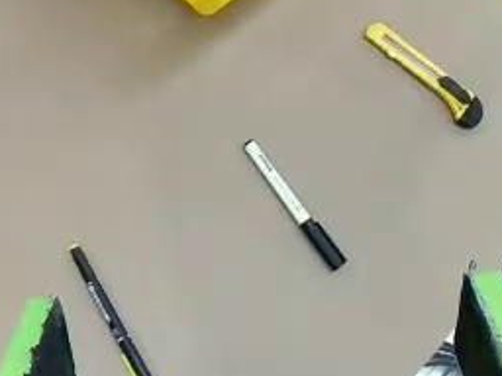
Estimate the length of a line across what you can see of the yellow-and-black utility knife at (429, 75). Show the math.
True span ≈ 14.6 cm
Endpoints: (374, 24), (479, 122)
Span in the image = √((479 - 374)² + (122 - 24)²) = 144 px
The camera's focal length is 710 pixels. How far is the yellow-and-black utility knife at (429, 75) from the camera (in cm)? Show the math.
Distance = focal length × true span / span in the image = 710 × 14.6 / 144 = 72.0 cm
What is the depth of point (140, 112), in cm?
63.5
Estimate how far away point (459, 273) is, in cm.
62.3
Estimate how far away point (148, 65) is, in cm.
65.5
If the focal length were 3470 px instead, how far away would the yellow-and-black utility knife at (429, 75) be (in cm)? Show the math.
Distance = focal length × true span / span in the image = 3470 × 14.6 / 144 = 351.8 cm
